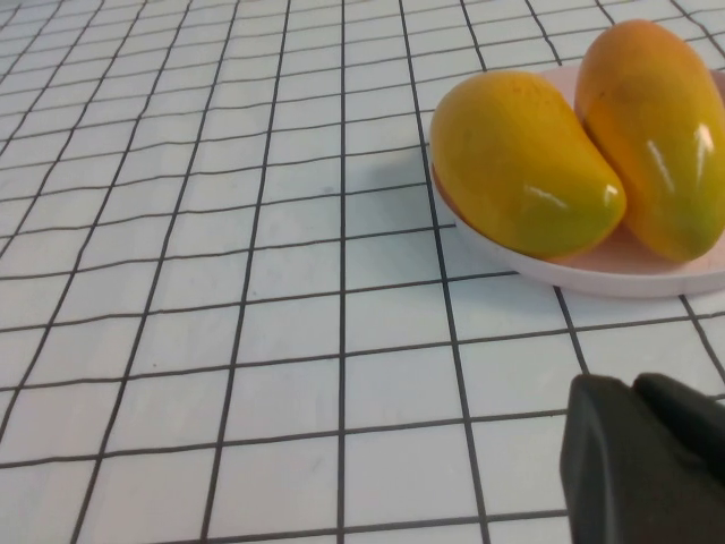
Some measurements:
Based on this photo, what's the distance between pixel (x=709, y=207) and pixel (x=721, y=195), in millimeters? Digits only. 7
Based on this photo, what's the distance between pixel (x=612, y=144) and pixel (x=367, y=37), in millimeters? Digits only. 289
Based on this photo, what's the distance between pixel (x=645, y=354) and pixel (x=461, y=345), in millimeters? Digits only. 71
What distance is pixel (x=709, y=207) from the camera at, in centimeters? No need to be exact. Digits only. 27
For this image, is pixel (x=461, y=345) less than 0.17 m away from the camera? No.
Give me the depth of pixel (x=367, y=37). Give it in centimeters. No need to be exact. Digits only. 53
